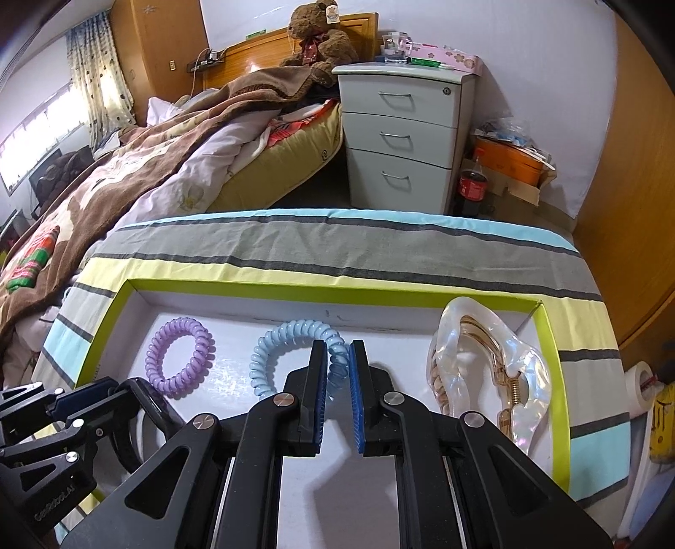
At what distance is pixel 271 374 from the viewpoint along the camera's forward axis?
132 mm

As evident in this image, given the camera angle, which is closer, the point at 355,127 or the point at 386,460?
the point at 386,460

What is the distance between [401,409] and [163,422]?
11.9cm

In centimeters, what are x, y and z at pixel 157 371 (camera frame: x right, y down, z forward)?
(-11.7, 5.7, 13.3)

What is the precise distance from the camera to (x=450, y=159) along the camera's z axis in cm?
67.4

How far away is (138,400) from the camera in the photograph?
0.106m

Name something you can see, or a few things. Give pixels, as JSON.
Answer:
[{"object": "black band", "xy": [139, 406]}, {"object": "light blue spiral hair tie", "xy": [268, 348]}, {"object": "purple spiral hair tie", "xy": [180, 356]}]

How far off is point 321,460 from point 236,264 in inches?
5.93

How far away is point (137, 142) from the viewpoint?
95.3cm

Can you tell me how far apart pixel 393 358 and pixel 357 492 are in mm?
73

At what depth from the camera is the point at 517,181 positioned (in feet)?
2.417

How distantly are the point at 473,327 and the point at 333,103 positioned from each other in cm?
93.8

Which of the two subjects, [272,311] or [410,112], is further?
[410,112]

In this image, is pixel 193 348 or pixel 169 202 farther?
pixel 169 202

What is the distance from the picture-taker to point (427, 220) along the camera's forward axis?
20.1 cm

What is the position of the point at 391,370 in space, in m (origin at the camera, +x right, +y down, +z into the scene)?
(0.029, 0.045, 0.129)

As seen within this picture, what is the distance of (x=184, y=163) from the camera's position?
0.480 m

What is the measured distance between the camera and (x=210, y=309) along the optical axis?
6.13 inches
